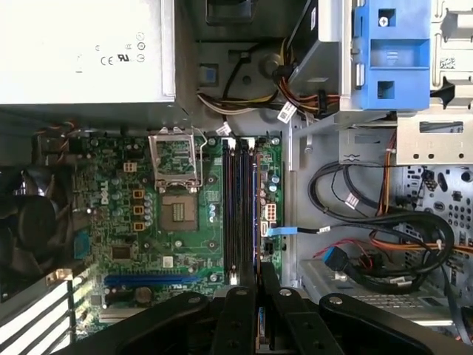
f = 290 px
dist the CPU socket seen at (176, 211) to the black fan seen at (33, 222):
0.137 meters
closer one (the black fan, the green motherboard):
The black fan
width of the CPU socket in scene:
0.041 meters
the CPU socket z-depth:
0.330 meters
